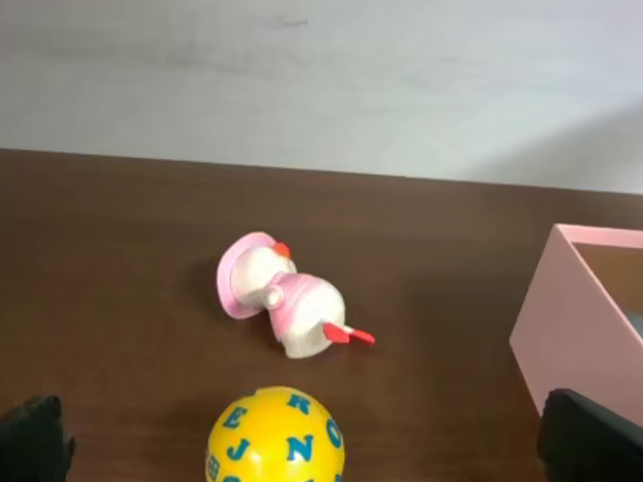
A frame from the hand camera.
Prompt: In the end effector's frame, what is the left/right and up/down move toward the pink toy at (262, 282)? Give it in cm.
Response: Move 3.3 cm left and 10.6 cm down.

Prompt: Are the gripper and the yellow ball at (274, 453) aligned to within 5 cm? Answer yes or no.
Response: No

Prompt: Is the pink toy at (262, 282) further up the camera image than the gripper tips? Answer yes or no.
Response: Yes.

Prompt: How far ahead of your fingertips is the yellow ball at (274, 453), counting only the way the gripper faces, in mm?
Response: 87 mm or so.

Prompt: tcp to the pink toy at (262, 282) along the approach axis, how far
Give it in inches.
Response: Approx. 9.1 in.

